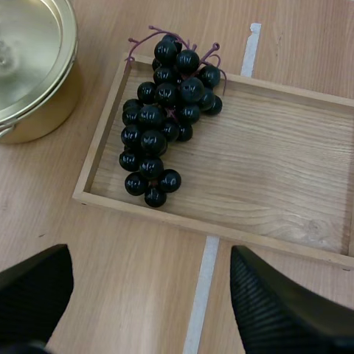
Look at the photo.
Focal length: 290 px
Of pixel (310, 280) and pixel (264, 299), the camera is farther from pixel (310, 280).
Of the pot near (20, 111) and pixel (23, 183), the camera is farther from pixel (23, 183).
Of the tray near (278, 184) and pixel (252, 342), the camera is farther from the tray near (278, 184).
